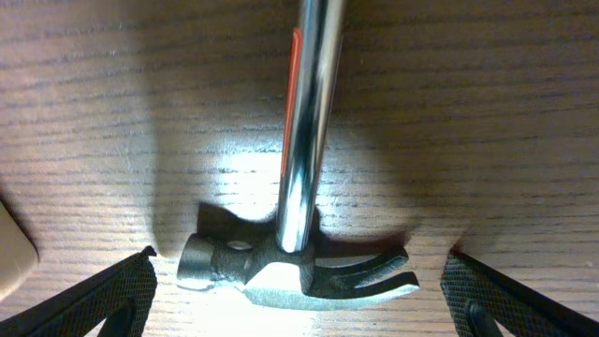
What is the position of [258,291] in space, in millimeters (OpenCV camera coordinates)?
(-11, 37, 91)

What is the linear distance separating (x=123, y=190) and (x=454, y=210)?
0.323ft

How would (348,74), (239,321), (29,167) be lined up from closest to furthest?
(348,74) → (29,167) → (239,321)

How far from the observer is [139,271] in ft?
0.283

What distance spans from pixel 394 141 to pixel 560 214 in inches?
2.07

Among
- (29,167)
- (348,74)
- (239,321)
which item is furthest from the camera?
(239,321)

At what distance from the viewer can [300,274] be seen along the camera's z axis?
0.287ft

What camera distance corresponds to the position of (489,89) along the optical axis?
7.0 centimetres

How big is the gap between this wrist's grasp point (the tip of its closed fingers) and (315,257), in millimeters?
9

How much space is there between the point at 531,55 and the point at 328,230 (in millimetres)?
67

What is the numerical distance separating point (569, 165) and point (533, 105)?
0.82 inches

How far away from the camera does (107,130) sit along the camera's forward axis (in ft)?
0.274

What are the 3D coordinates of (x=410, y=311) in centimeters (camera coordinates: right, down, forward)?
(4.1, 5.1, 10.8)

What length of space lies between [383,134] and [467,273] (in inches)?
1.79

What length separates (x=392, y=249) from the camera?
0.094 metres

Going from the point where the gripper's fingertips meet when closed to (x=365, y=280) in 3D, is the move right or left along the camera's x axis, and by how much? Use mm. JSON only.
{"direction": "right", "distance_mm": 21}

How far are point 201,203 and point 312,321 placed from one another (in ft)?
0.207

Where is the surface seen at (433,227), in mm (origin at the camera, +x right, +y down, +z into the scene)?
(41, 18, 89)

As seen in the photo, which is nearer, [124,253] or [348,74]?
[348,74]

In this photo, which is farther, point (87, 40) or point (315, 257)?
point (315, 257)

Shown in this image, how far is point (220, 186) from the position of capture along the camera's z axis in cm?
8.9

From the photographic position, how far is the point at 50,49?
7.4cm

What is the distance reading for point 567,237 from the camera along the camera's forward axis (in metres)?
0.087

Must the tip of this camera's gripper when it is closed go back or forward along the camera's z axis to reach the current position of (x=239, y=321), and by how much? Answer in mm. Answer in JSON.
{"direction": "forward", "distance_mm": 24}

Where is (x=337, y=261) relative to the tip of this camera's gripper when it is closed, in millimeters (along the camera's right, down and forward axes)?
(13, -5, 3)

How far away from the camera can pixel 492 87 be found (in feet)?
0.228

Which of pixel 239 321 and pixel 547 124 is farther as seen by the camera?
pixel 239 321
